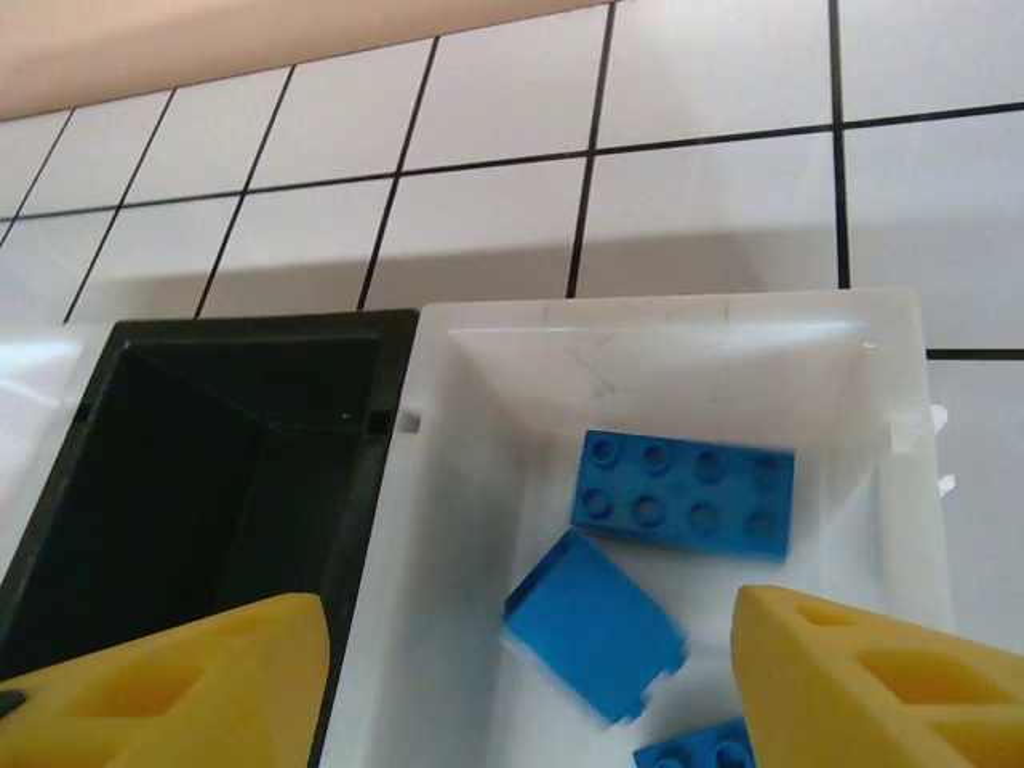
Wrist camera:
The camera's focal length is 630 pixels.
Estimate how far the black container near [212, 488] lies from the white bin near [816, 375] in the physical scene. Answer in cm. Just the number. 21.7
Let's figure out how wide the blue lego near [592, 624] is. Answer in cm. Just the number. 4.3
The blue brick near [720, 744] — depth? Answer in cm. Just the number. 15.8
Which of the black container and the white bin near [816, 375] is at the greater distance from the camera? black container
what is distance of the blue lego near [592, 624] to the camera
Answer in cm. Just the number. 17.1
